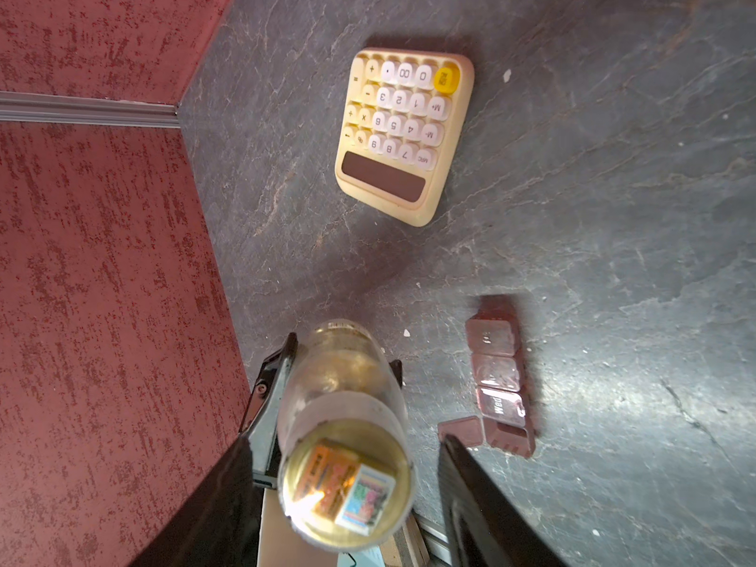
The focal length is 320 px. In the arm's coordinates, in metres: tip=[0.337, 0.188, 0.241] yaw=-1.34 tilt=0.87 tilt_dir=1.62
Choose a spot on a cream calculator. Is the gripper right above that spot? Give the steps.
Cream calculator: at (410, 89)
Spot straight below the gripper: (337, 457)
Gap right in the picture ~ -0.136 m (measured in the arm's xy plane; from this camera angle, the point appears right of the landing spot)
Gap up in the picture ~ 0.131 m
Picture right, in the arm's axes = (cos(yaw), sin(yaw)) = (cos(-1.34), sin(-1.34)) = (0.229, -0.973)
Picture up, in the arm's axes = (-sin(yaw), cos(yaw)) = (0.973, 0.229)
Move = gap right * picture right + gap up * picture up = -0.136 * (0.229, -0.973) + 0.131 * (0.973, 0.229) = (0.096, 0.162) m
New position = tip + move = (0.337, 0.188) + (0.096, 0.162) = (0.433, 0.350) m
Distance to move = sqrt(0.096**2 + 0.162**2) = 0.188 m
Lined up (within 0.02 m)? 0.188 >= 0.02, so no
